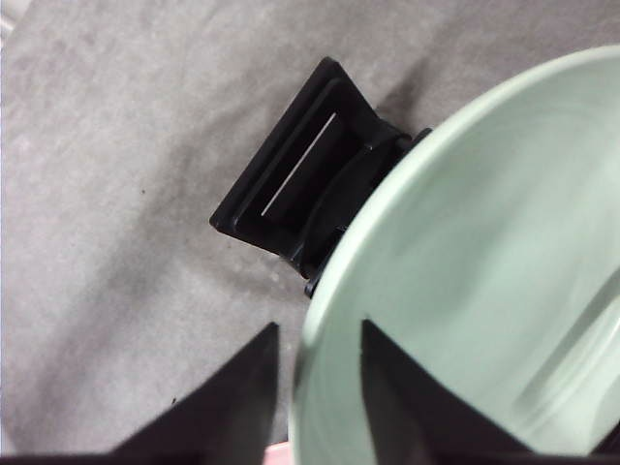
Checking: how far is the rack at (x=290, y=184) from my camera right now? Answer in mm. 257 mm.
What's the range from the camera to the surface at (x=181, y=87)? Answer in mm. It's 395 mm away.
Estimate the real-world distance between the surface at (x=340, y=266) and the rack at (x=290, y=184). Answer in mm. approx 158 mm
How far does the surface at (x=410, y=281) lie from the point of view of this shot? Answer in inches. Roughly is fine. Its depth is about 6 in.
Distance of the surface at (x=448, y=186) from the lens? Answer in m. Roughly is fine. 0.13 m or so.
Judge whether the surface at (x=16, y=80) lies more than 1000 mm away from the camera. No
